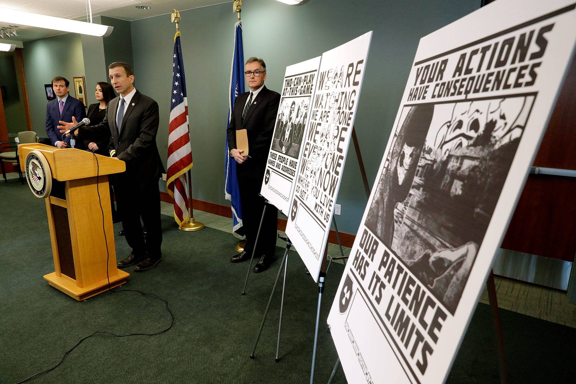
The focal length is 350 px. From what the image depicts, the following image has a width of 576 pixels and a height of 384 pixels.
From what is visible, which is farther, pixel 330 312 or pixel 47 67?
pixel 47 67

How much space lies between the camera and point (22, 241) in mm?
3492

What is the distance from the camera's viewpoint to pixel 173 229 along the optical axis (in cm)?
392

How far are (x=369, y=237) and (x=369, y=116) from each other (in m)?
2.44

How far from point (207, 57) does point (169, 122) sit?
0.91 meters

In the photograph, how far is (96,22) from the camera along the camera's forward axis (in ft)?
15.4

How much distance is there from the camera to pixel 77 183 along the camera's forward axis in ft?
7.66

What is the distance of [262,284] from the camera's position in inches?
105

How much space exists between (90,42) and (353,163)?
13.4 ft

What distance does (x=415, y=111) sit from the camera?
0.80m

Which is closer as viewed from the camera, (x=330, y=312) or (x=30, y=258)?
(x=330, y=312)

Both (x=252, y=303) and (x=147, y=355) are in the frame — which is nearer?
(x=147, y=355)

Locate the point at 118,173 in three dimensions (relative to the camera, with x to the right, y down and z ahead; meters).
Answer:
(-1.40, -0.15, 2.88)

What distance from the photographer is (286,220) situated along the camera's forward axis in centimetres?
394

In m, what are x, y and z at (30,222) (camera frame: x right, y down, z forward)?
(-3.00, 0.35, 4.06)

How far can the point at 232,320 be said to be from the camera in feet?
7.25

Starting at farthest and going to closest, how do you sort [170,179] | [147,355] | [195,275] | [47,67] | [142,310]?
[47,67] > [170,179] > [195,275] > [142,310] > [147,355]

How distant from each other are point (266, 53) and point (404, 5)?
147 centimetres

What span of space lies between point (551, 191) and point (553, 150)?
31 cm

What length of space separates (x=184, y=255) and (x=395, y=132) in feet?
8.92

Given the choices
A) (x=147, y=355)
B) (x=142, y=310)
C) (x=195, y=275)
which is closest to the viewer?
(x=147, y=355)

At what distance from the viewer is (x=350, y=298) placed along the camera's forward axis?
3.00 ft

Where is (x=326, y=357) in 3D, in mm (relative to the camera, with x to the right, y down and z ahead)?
(208, 897, 1892)
